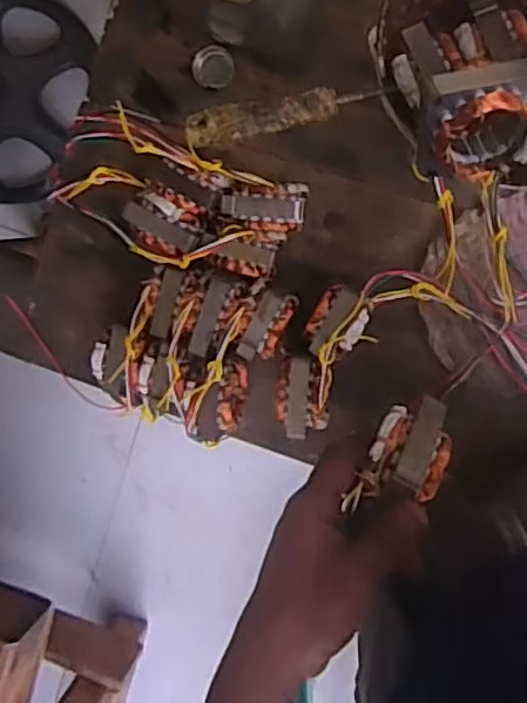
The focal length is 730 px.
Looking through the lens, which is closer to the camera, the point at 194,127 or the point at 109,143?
the point at 194,127

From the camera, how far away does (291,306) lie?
66.7cm

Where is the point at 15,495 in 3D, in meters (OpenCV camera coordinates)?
(-0.529, 0.298, 1.690)

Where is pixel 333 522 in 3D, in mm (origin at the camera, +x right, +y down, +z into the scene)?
(43, 98, 450)

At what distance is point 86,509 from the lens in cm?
161.9

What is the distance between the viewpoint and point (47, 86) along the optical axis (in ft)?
4.682

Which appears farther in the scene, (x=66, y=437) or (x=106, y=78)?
(x=66, y=437)

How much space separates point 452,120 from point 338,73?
0.270 meters

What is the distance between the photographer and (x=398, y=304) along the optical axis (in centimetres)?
69.3

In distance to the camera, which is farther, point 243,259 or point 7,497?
point 7,497

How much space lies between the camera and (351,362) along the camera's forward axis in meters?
0.729

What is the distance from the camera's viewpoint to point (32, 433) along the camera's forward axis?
1606 mm

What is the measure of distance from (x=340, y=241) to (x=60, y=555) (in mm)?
1216

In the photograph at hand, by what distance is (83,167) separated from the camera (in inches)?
28.66

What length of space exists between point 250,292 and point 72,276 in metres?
0.214

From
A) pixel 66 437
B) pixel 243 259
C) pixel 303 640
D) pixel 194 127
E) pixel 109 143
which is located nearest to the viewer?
pixel 303 640

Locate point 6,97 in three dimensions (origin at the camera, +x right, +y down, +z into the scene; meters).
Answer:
(-0.500, -0.496, 1.397)

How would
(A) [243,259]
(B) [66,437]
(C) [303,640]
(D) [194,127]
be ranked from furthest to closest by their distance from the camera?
(B) [66,437]
(A) [243,259]
(D) [194,127]
(C) [303,640]

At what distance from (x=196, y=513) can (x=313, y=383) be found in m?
1.041

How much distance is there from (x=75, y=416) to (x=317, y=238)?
988 mm

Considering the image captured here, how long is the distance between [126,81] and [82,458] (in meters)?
1.025

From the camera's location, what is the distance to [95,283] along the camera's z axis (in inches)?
30.73

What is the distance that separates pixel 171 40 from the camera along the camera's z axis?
68.4 centimetres
